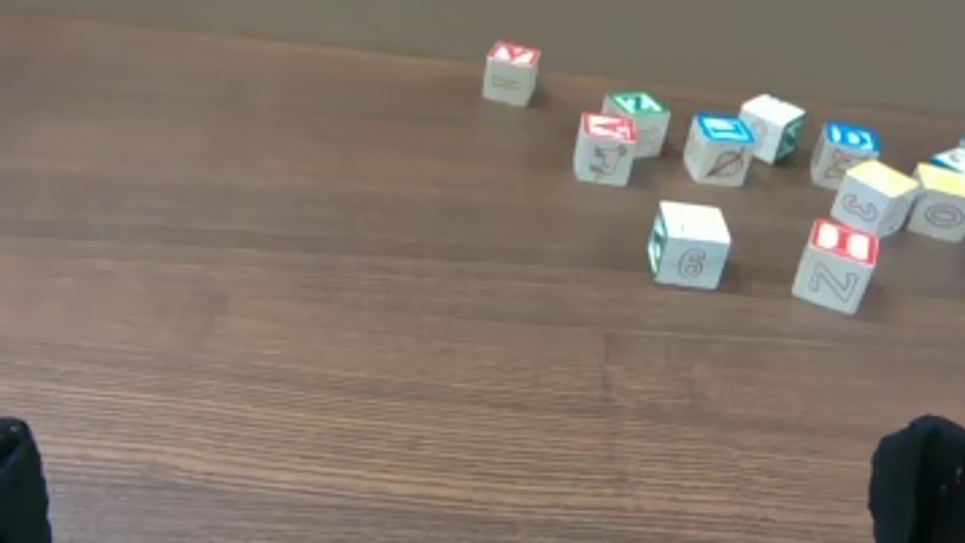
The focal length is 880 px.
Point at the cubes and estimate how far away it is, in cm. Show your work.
Pixel: (850, 198)
Opposite edges: (841, 182), (907, 215)
Span in pixels = √((907 − 841)² + (215 − 182)²) = 74 px
Physical span ≈ 3.8 cm
Distance = focal length × physical span / span in pixels = 880 × 3.8 / 74 = 45.2 cm
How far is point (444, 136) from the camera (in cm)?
52.7
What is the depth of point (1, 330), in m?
0.343
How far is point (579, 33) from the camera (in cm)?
62.6
